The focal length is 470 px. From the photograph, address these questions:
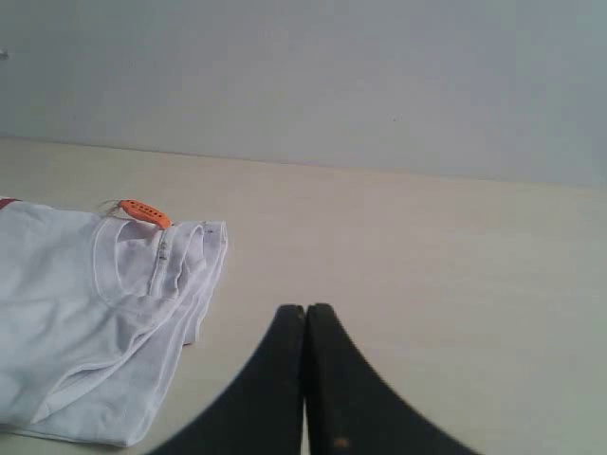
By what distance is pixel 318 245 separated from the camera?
504 mm

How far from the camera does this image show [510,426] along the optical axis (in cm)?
32.9

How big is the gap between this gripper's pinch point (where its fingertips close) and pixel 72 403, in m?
0.27

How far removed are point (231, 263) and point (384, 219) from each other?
7.98 inches

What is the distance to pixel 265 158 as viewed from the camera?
688mm

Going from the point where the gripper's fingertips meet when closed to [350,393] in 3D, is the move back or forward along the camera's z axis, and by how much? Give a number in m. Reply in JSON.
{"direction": "back", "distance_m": 0.044}

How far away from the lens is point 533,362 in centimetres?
38.3

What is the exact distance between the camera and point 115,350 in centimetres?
36.0

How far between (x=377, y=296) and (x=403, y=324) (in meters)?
0.04

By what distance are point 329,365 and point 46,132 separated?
0.73m

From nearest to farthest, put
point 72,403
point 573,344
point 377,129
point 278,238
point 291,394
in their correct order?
1. point 291,394
2. point 72,403
3. point 573,344
4. point 278,238
5. point 377,129

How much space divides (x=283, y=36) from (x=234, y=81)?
0.292 feet

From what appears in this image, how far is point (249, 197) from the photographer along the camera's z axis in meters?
0.59

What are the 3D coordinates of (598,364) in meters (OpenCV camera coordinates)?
(0.244, 0.127, 0.388)

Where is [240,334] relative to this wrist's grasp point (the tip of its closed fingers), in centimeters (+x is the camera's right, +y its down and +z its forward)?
(-5.2, 6.8, 26.3)

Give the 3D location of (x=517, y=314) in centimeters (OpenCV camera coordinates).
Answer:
(19.8, 9.6, 43.3)

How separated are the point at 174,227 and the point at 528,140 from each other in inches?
18.99

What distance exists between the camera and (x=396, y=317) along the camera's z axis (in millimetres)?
415

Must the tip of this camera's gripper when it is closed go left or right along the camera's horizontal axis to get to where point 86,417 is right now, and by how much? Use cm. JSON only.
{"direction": "left", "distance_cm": 14.3}

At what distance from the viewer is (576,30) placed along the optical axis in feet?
1.79

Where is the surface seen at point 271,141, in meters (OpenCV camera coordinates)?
(-0.044, -0.098, 0.672)

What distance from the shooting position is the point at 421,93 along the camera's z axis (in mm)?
610

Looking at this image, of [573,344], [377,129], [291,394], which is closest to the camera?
[291,394]

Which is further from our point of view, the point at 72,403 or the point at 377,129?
the point at 377,129

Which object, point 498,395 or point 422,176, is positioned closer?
point 498,395

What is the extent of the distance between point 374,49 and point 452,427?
43.3 centimetres

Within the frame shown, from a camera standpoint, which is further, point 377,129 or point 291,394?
point 377,129
